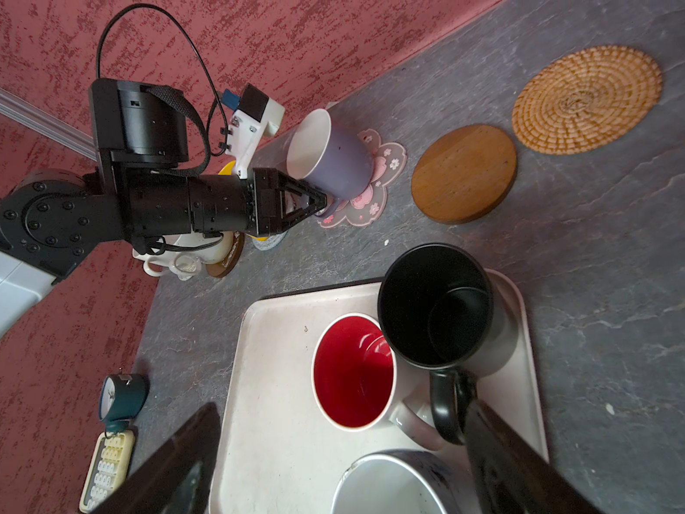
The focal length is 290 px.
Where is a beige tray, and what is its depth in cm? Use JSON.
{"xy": [279, 452], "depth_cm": 35.1}
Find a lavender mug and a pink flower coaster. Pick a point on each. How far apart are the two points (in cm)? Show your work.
Lavender mug: pixel (333, 154), depth ≈ 33.8 cm
Pink flower coaster: pixel (382, 181), depth ≈ 39.7 cm
Difference in the image plane ≈ 6.7 cm
Depth difference = 39.7 − 33.8 = 5.9 cm
Straight-line distance = √(difference in the image plane² + depth difference²) = √(6.7² + 5.9²) = 8.9 cm
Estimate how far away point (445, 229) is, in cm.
32.1
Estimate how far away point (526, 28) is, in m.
0.340
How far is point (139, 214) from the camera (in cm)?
26.2
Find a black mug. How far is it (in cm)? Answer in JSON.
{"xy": [434, 307], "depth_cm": 28.5}
